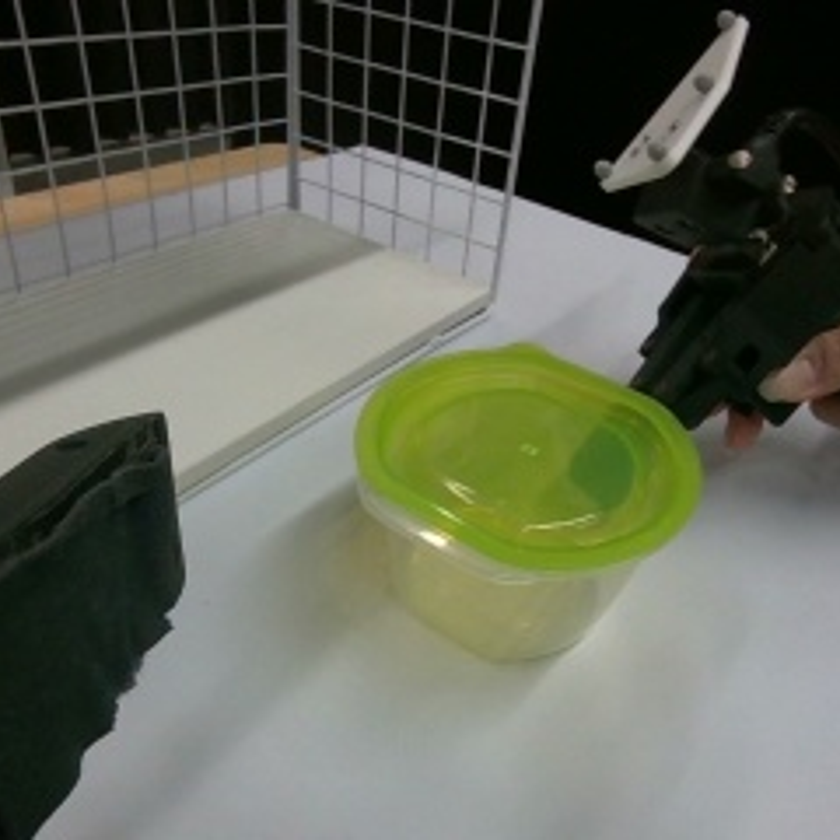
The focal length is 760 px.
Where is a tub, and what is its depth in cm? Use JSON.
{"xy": [526, 463], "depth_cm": 23.2}
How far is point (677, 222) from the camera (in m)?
0.277
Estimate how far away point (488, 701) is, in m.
0.229
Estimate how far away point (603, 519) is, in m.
0.215
